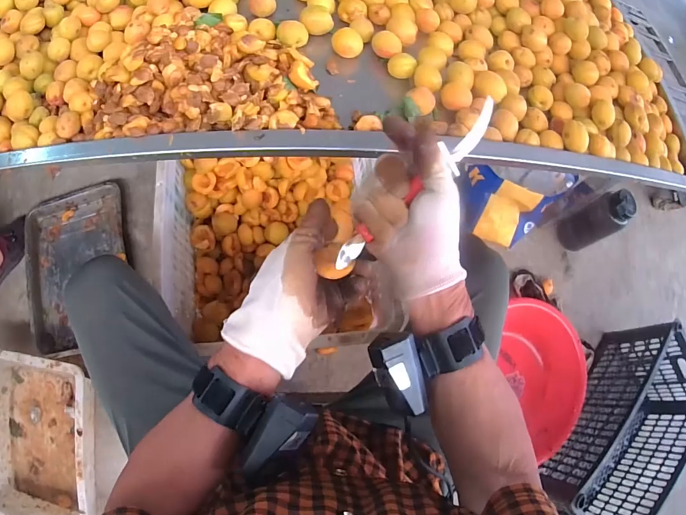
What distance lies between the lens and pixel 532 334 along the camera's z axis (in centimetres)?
86.2

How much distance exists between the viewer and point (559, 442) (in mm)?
747

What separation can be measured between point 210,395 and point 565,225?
992mm

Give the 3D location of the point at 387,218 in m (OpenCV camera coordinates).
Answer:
(0.035, -0.030, 0.306)

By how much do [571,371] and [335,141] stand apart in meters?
0.79

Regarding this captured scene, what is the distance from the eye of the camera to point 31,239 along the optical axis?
0.74 meters

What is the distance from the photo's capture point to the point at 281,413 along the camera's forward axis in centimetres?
26.0

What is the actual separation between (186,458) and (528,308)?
801mm

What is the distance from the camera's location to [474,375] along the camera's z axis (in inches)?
11.45

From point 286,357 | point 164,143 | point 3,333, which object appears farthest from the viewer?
point 3,333

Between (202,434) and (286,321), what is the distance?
108mm

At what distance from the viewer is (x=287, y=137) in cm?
40.8

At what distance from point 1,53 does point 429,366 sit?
0.73 metres

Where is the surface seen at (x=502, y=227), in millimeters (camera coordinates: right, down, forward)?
(391, -71, 897)

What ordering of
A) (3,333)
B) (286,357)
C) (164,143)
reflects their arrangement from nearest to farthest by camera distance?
(286,357)
(164,143)
(3,333)

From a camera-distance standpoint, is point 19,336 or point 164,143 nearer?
point 164,143

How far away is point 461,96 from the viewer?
1.632 feet

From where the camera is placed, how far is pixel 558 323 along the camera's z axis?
2.678ft

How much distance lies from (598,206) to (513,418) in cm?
78.1

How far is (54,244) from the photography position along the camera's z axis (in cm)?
78.5

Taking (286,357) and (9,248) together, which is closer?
(286,357)

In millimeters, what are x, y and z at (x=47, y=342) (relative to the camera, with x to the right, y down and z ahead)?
(-674, 205, 704)
